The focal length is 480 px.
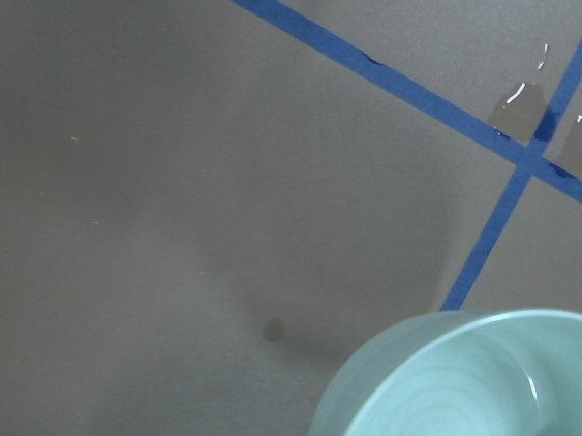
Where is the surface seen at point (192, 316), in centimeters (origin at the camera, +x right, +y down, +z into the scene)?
(-4.6, 4.6, 22.3)

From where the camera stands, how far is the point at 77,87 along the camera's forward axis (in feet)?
0.655

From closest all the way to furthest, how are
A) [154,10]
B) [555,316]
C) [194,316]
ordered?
1. [555,316]
2. [154,10]
3. [194,316]

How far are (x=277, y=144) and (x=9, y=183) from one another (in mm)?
116

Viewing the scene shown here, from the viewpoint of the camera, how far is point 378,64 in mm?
221

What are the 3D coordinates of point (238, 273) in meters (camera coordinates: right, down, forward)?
(-0.025, 0.026, 0.224)

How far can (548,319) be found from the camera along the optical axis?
0.175 meters

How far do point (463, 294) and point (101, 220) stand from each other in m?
0.178

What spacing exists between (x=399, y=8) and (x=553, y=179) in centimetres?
11.5

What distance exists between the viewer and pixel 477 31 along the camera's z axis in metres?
0.227

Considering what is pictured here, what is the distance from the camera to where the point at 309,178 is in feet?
0.731

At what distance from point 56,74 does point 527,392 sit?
0.762 feet

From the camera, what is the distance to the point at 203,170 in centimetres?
21.4

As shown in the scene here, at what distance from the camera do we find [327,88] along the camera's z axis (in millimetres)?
218

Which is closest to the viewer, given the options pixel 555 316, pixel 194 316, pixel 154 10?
pixel 555 316

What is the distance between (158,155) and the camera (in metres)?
0.210

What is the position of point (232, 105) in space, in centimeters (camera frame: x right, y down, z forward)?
(-2.6, -5.0, 21.2)

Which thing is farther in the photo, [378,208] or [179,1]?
[378,208]

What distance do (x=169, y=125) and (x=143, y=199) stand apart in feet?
0.114

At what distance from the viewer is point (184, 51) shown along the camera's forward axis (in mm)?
205

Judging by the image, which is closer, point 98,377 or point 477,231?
point 98,377

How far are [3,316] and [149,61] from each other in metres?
0.129
